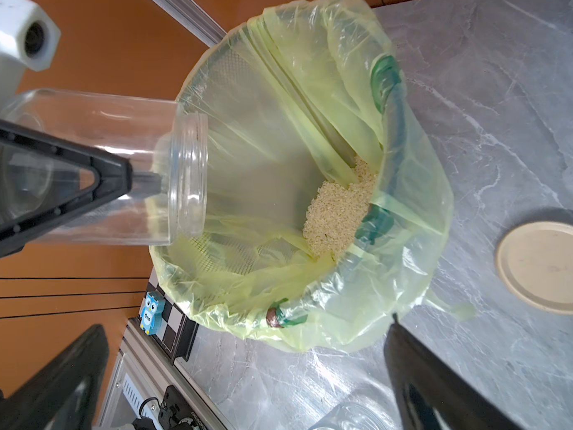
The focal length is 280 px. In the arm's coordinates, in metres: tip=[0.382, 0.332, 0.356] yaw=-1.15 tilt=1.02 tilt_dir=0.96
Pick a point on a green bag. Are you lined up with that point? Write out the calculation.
Green bag: at (296, 88)
Spot straight below the gripper: (345, 321)
Offset right in the picture ≈ -0.043 m
Offset up in the picture ≈ 0.191 m
Picture right, in the arm's axes = (cos(yaw), sin(yaw)) = (cos(-1.15), sin(-1.15)) = (0.408, -0.913)
Picture up, in the arm's axes = (-sin(yaw), cos(yaw)) = (0.913, 0.408)
Move = offset right × picture right + offset up × picture up = -0.043 × (0.408, -0.913) + 0.191 × (0.913, 0.408) = (0.157, 0.117) m
New position = tip + move = (0.382, 0.332) + (0.157, 0.117) = (0.539, 0.449) m
Distance to move = √(0.157² + 0.117²) = 0.196 m
Lined up (within 0.02 m)? 0.196 ≥ 0.02, so no
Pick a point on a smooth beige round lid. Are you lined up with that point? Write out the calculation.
Smooth beige round lid: at (557, 266)
Spot straight below the gripper: (345, 321)
Offset right in the picture ≈ 0.118 m
Offset up in the picture ≈ 0.037 m
Picture right, in the arm's axes = (cos(yaw), sin(yaw)) = (cos(-1.15), sin(-1.15)) = (0.408, -0.913)
Picture up, in the arm's axes = (-sin(yaw), cos(yaw)) = (0.913, 0.408)
Move = offset right × picture right + offset up × picture up = 0.118 × (0.408, -0.913) + 0.037 × (0.913, 0.408) = (0.082, -0.093) m
New position = tip + move = (0.382, 0.332) + (0.082, -0.093) = (0.464, 0.239) m
Distance to move = √(0.082² + (-0.093)²) = 0.124 m
Lined up (within 0.02 m)? 0.124 ≥ 0.02, so no
